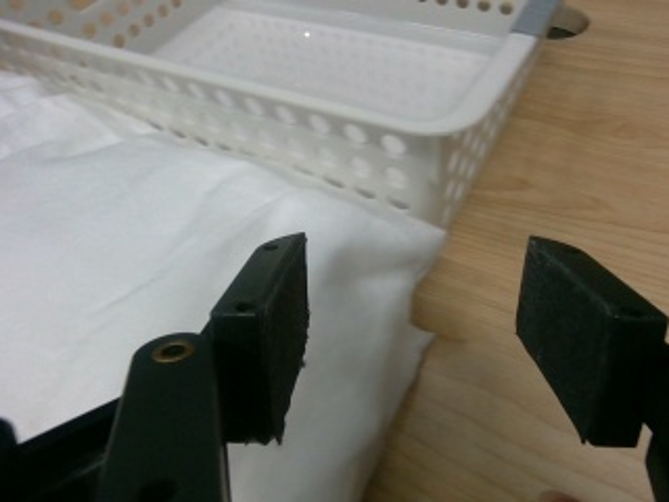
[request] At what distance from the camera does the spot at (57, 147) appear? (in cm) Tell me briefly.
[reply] It's roughly 19.8 cm from the lens.
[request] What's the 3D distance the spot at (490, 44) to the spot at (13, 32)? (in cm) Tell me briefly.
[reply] The distance is about 26.9 cm.
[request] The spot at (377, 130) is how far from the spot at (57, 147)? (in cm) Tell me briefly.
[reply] It comes to 13.8 cm.
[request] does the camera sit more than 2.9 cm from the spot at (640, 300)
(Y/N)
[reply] Y
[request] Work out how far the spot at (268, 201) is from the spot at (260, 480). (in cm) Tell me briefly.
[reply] Best guess: 8.9 cm.
